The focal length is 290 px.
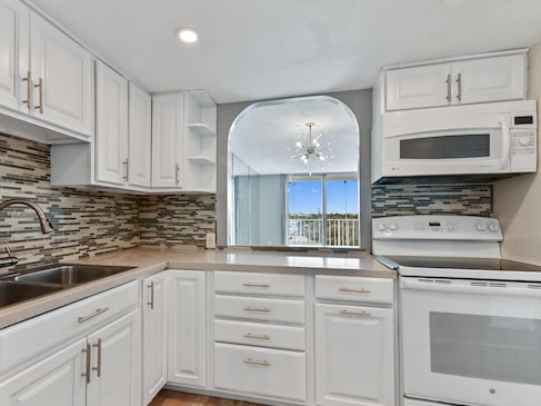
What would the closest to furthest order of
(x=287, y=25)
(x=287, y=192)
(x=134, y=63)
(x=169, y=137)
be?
(x=287, y=25)
(x=134, y=63)
(x=169, y=137)
(x=287, y=192)

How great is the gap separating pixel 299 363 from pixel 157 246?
159 centimetres

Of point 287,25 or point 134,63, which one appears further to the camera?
point 134,63

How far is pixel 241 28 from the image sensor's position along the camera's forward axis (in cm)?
155

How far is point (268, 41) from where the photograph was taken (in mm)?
1685

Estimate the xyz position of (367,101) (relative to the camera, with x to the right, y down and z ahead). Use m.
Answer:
(0.73, -0.78, 2.42)

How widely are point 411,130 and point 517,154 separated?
564 mm

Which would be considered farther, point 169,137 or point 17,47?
point 169,137

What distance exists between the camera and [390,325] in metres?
1.67

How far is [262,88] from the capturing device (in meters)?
2.29

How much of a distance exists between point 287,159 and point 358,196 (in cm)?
245

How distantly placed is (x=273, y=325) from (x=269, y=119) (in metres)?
2.33

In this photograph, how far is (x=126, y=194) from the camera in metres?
2.44

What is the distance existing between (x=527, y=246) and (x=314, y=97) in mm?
1698

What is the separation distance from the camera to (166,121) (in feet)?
7.48

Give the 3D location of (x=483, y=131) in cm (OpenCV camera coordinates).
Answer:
(124, -41, 190)

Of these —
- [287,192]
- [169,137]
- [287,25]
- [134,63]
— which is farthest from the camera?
[287,192]

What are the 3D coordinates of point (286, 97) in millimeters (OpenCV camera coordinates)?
(109, -858, 2463)

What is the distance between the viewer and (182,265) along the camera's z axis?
184 centimetres

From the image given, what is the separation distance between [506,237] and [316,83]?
1.64m

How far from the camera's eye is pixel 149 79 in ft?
6.76

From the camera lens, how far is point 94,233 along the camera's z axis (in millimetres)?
2070

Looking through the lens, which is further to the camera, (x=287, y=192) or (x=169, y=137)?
(x=287, y=192)
